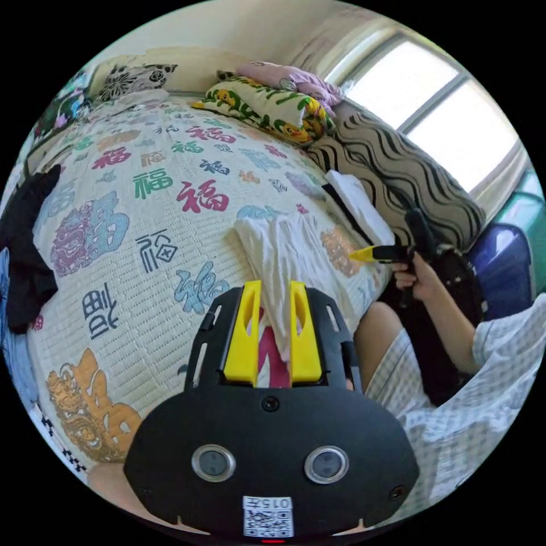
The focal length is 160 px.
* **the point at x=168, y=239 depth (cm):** 25.4
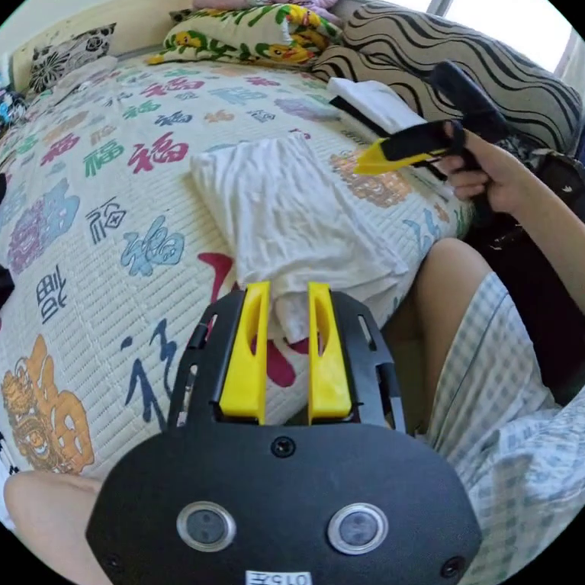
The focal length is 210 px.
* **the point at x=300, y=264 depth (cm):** 28.2
